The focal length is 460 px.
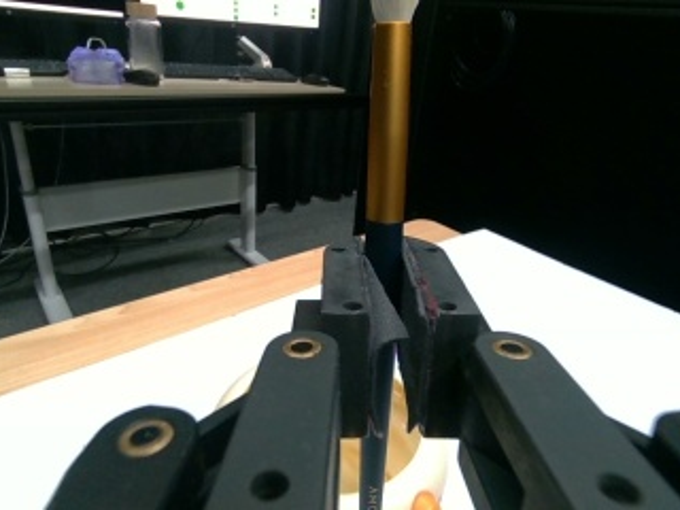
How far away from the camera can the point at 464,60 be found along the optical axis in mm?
1380

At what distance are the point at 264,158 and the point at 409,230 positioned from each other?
1.57m

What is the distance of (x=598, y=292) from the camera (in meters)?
0.52

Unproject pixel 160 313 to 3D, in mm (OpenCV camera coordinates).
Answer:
(-170, 55, 431)

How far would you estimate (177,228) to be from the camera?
2073 millimetres

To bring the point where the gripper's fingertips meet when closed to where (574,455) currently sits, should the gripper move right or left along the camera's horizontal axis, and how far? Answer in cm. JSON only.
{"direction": "right", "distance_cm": 1.8}

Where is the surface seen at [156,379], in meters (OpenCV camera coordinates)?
(-0.134, 0.090, 0.331)

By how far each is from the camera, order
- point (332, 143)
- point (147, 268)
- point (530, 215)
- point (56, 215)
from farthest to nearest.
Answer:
1. point (332, 143)
2. point (147, 268)
3. point (56, 215)
4. point (530, 215)

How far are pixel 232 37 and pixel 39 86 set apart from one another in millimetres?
944

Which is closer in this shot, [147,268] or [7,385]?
[7,385]

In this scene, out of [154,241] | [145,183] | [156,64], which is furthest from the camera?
[154,241]

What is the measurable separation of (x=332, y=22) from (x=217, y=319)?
2.00m

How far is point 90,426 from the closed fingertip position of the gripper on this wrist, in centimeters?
26.6

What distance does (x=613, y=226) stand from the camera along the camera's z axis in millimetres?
1098

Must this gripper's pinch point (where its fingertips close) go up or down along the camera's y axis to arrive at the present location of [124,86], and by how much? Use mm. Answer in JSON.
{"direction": "up", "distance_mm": 406}

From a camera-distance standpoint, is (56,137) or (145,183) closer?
(56,137)

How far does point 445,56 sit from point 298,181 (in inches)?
41.45

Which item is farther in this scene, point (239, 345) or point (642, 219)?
point (642, 219)

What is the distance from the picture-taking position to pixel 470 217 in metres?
1.46

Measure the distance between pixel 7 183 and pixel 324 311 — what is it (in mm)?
1806

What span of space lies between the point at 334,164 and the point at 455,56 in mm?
1081

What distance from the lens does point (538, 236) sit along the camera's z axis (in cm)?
127.1

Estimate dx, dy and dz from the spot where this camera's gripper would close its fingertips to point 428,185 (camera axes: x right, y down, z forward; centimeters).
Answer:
(29.3, -24.3, 147.1)

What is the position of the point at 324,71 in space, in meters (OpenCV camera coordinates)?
(-0.076, -0.867, 2.161)

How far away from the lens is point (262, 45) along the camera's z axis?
190.8 cm

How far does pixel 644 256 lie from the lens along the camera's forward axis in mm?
1054

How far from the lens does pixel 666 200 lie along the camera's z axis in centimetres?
99.8
